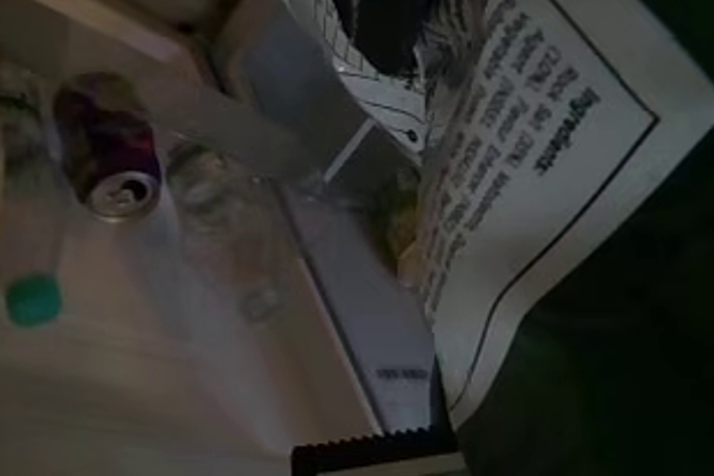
The true width of the can at [109, 158] is seven centimetres.
